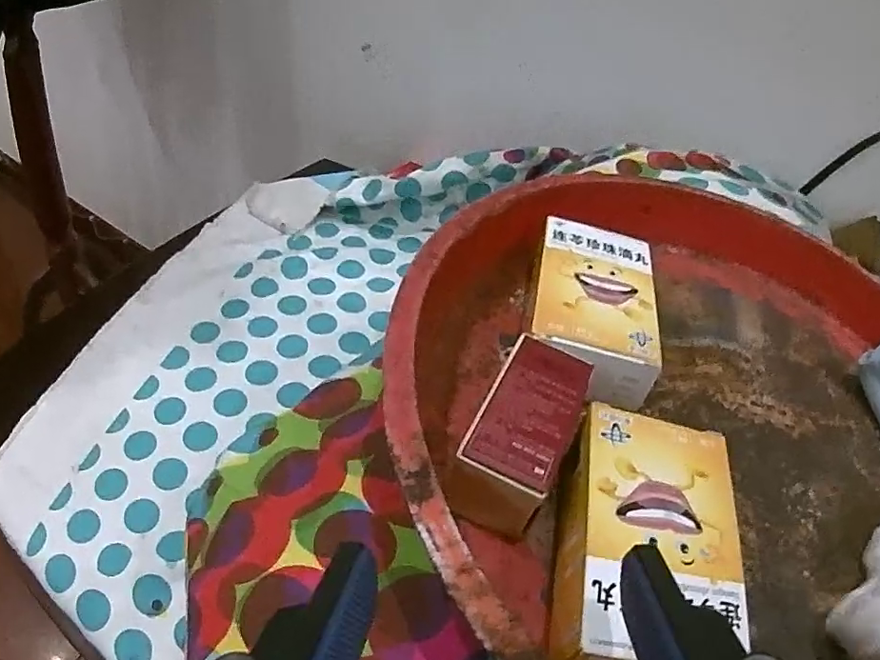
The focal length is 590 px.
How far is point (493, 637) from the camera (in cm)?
11.9
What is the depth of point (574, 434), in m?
0.18
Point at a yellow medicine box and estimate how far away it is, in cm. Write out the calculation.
Position in the image: (592, 305)
Edges: (529, 301), (658, 325)
Apparent size = sqrt((658 - 529)^2 + (325 - 301)^2) = 131 px
Real size: about 5.1 cm
Depth = focal length * real size / apparent size = 590 * 5.1 / 131 = 23.0 cm
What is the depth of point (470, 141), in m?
0.53
